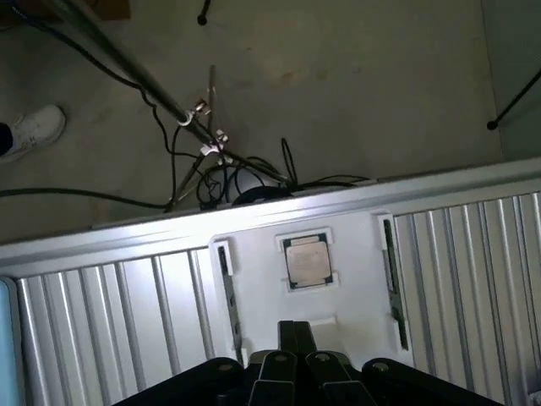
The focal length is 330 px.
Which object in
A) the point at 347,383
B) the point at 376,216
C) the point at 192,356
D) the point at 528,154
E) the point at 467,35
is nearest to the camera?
the point at 347,383

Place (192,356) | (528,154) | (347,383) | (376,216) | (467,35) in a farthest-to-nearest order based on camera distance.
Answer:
(467,35) → (528,154) → (192,356) → (376,216) → (347,383)

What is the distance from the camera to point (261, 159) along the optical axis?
3.818 ft

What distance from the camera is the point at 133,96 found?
1.181m

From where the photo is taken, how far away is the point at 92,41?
0.825ft

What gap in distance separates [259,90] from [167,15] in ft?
1.396

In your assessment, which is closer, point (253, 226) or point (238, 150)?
point (253, 226)

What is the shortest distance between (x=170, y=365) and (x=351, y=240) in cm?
23.6

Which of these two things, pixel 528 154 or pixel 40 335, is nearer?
pixel 40 335

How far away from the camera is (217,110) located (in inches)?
46.89

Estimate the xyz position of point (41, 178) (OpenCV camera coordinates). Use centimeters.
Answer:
(-80.8, -9.9, 116.6)

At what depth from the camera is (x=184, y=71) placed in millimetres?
1189

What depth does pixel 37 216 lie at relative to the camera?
1171 millimetres

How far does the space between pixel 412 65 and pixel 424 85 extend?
8.7 cm

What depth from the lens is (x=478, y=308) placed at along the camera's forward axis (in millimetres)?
367

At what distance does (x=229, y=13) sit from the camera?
3.927 ft

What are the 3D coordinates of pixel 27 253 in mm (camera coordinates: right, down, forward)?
(-256, 49, 348)

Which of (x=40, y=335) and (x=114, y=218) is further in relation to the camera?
(x=114, y=218)

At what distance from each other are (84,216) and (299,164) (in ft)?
2.591

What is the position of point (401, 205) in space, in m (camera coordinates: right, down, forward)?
(0.144, -0.001, 0.361)

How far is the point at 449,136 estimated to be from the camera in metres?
1.223

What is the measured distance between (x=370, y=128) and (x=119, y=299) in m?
1.079

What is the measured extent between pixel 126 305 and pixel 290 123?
966 millimetres
